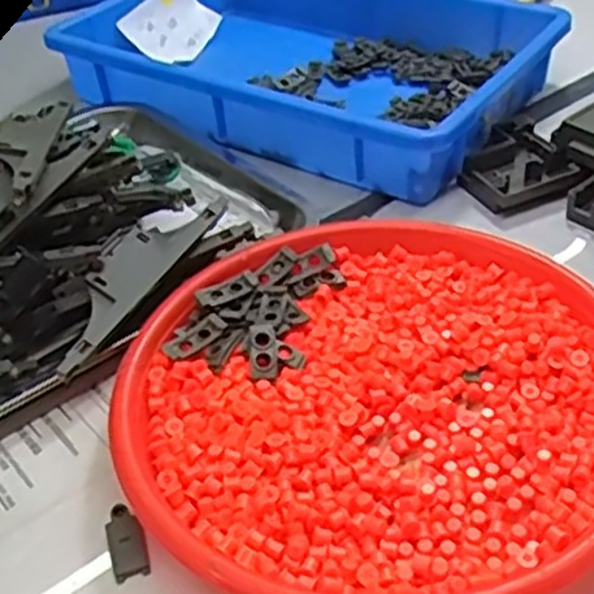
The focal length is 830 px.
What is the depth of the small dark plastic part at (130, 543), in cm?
36.7
